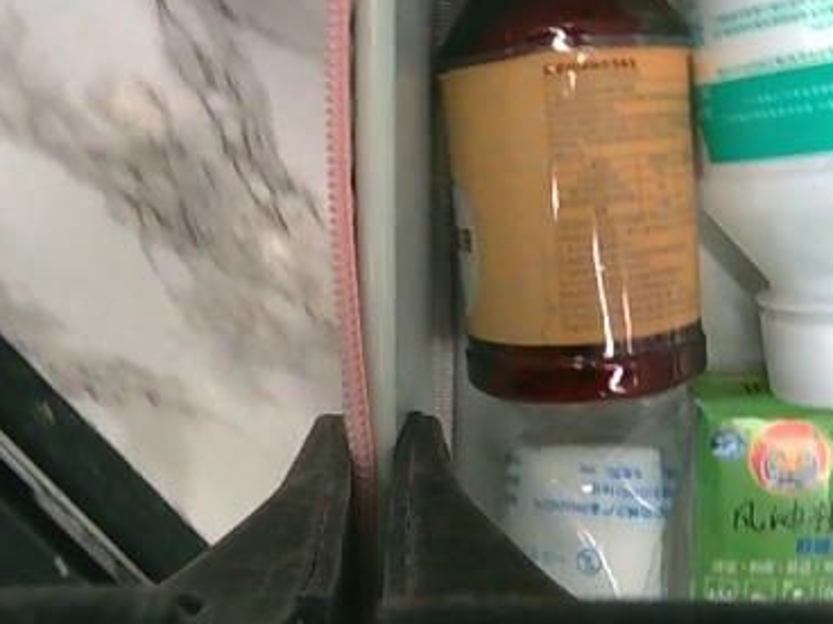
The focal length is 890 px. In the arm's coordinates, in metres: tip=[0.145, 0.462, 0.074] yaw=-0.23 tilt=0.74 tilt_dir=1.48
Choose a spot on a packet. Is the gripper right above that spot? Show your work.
Packet: pixel (779, 464)
Going straight down, the gripper lands at: (425, 371)
Offset right in the image ~ 0.070 m
Offset up in the image ~ -0.009 m
Image right, in the arm's axes = (cos(yaw), sin(yaw)) = (cos(-0.23), sin(-0.23)) = (0.974, -0.228)
Image up, in the arm's axes = (-sin(yaw), cos(yaw)) = (0.228, 0.974)
Move = offset right * image right + offset up * image up = 0.070 * (0.974, -0.228) + (-0.009) * (0.228, 0.974) = (0.066, -0.025) m
Target = tip + move = (0.145, 0.462) + (0.066, -0.025) = (0.211, 0.437) m
Length of the move = sqrt(0.066**2 + (-0.025)**2) = 0.071 m
Lined up (within 0.02 m)? 0.071 >= 0.02, so no
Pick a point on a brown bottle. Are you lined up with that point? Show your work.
Brown bottle: pixel (562, 62)
Going straight down, the gripper lands at: (425, 371)
Offset right in the image ~ 0.030 m
Offset up in the image ~ 0.061 m
Image right, in the arm's axes = (cos(yaw), sin(yaw)) = (cos(-0.23), sin(-0.23)) = (0.974, -0.228)
Image up, in the arm's axes = (-sin(yaw), cos(yaw)) = (0.228, 0.974)
Move = offset right * image right + offset up * image up = 0.030 * (0.974, -0.228) + 0.061 * (0.228, 0.974) = (0.043, 0.053) m
Target = tip + move = (0.145, 0.462) + (0.043, 0.053) = (0.188, 0.515) m
Length of the move = sqrt(0.043**2 + 0.053**2) = 0.068 m
Lined up (within 0.02 m)? 0.068 >= 0.02, so no
